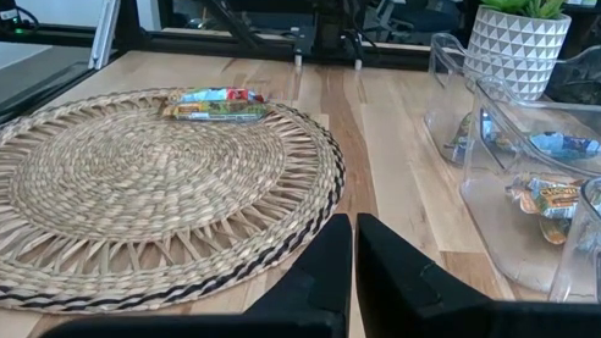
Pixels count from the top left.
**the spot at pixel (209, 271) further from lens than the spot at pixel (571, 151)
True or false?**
false

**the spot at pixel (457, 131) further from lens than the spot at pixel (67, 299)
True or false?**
true

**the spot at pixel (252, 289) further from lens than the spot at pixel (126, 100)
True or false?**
false

